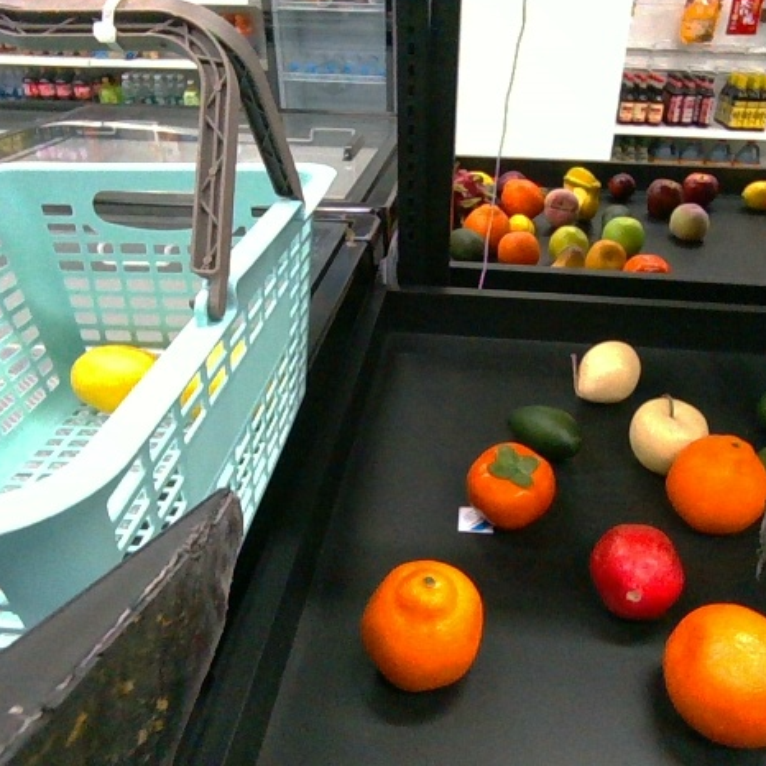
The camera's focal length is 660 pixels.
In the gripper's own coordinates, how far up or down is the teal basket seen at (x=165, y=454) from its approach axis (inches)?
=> Go 3.7 in down.
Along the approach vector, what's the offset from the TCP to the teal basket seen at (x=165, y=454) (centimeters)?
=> Looks like 14.1 cm.
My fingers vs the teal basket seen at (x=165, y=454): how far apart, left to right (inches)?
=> Maybe 4.9 in left.
